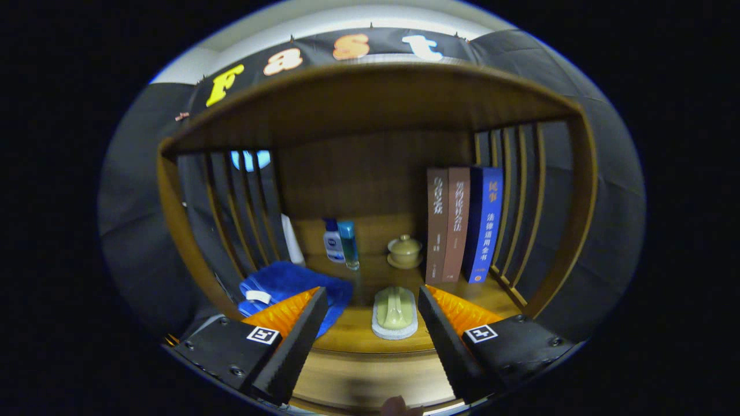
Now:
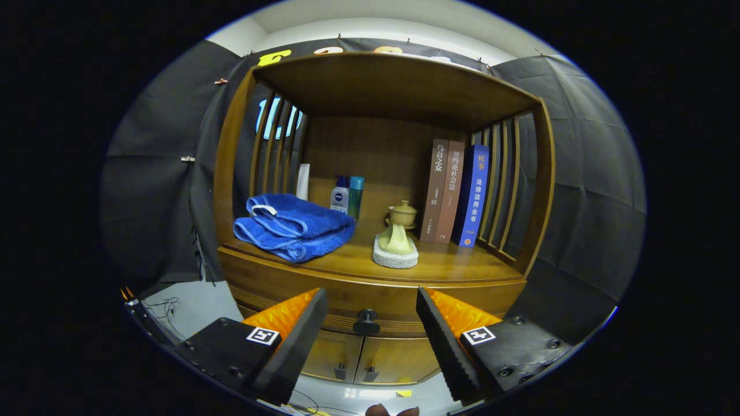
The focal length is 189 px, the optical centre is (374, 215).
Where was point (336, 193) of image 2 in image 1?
[328, 238]
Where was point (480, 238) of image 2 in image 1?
[493, 267]
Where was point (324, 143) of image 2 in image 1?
[300, 180]
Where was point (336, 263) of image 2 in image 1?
[338, 340]
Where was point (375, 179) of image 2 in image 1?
[367, 212]
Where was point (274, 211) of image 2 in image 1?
[267, 298]
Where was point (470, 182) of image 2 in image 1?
[479, 217]
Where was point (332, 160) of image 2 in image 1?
[314, 198]
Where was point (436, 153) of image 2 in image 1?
[433, 190]
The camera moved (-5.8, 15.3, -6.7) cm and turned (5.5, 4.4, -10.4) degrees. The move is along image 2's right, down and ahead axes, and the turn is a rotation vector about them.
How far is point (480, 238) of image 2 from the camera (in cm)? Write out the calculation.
Match in image 1: (493, 267)
Lens distortion: too large to triangulate
Depth by eye ≈ 41.9 cm
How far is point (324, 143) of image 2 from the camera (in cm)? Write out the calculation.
Match in image 1: (300, 180)
Lens distortion: too large to triangulate
Depth by eye ≈ 53.5 cm
